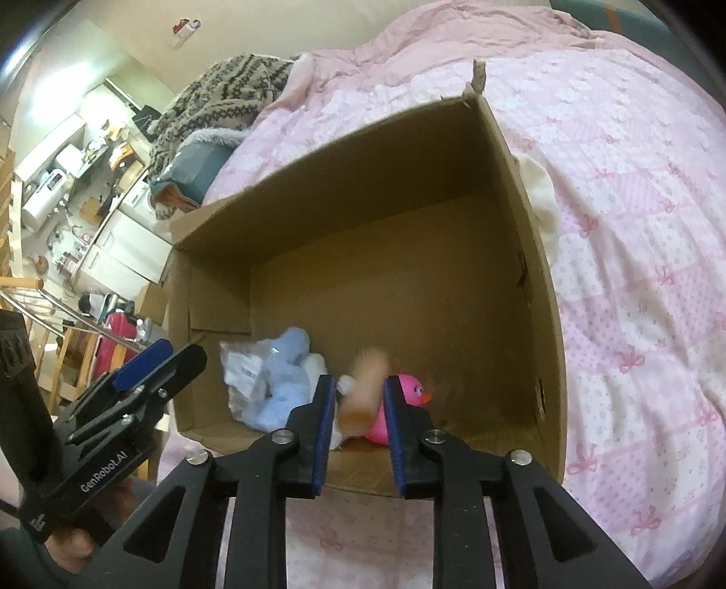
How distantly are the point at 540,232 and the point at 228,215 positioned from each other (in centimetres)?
26.1

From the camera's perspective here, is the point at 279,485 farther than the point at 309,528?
No

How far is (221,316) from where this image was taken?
273 mm

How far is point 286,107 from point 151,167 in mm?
572

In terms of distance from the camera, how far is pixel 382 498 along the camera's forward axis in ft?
0.598

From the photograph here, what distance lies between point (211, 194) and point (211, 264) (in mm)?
318

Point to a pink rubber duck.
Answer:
(410, 394)

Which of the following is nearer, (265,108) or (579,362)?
(579,362)

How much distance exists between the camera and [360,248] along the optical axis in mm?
243

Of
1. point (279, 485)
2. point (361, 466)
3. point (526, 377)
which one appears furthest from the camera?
point (526, 377)

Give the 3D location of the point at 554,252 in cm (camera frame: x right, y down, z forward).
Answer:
(17.1, -5.4, 19.8)

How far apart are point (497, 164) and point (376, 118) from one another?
1.617 feet

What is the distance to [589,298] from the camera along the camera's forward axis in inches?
6.86

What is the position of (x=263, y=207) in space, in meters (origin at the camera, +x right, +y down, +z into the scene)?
(-0.075, -0.082, 0.195)

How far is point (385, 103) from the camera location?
1.737 feet

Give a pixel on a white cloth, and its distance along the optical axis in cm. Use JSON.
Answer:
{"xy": [542, 199], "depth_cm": 19.3}

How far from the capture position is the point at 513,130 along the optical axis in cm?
27.0

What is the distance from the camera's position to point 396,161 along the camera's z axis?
0.513 feet

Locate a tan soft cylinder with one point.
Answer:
(365, 388)

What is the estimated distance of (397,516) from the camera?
0.555 feet
